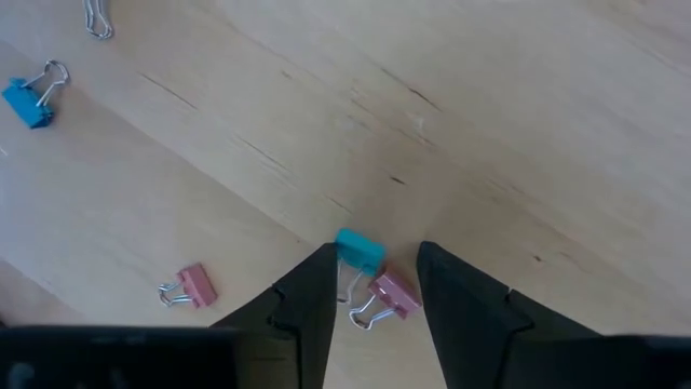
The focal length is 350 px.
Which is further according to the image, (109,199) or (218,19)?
(109,199)

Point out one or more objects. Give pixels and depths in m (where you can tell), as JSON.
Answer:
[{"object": "wire paper clip", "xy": [97, 19]}, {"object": "pink binder clip", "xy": [394, 294], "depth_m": 0.095}, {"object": "small teal binder clip", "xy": [360, 251], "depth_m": 0.095}]

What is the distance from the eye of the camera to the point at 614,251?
82mm

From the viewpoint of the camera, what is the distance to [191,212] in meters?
0.104

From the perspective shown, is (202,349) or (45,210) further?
(45,210)

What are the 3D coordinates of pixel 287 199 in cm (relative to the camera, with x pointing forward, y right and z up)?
(9.6, -1.7, 0.0)

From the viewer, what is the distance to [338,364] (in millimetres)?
109

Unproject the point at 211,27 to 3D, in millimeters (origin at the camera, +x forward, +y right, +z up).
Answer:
(87, -35, 43)

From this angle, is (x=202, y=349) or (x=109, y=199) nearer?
(x=202, y=349)

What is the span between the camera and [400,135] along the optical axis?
3.35 inches

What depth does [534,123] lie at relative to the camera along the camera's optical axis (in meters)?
0.078

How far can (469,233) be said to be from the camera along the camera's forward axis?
3.47 inches

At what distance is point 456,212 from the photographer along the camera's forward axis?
0.087 m

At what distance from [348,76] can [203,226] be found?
0.201 feet

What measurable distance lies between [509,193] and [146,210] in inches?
4.12

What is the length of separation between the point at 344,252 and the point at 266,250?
2.4 centimetres

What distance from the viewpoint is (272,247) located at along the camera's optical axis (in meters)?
0.101

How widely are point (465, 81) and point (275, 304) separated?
0.063m
